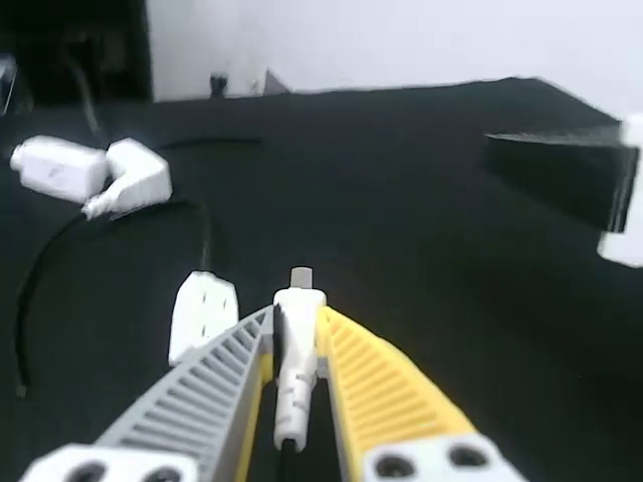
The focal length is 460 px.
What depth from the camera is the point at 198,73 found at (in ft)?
5.23

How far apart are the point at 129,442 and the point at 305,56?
119.0cm

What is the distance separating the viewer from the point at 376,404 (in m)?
0.09

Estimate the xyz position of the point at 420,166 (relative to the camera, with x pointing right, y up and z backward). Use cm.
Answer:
(10.6, 6.7, -44.0)

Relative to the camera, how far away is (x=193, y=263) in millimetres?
294

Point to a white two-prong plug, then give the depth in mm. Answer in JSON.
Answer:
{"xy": [299, 301], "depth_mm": 142}

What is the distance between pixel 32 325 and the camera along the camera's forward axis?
241 millimetres

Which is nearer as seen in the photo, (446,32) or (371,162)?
(371,162)

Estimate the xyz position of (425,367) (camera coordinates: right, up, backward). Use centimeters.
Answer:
(6.7, -7.6, -26.6)

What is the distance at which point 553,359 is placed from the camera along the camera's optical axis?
0.29 meters

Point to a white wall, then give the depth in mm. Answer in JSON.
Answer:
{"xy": [402, 39], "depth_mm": 903}

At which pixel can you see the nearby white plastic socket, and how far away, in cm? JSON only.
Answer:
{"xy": [204, 313], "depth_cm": 23.8}

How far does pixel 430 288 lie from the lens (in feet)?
1.04

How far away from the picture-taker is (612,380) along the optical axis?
28.2 cm

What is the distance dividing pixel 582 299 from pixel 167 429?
13.38 inches

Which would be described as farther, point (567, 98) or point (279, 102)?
point (567, 98)

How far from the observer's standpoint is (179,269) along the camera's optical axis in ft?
0.94

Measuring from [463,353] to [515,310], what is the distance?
63mm

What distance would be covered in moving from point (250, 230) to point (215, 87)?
1380 millimetres

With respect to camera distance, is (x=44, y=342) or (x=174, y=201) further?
(x=174, y=201)
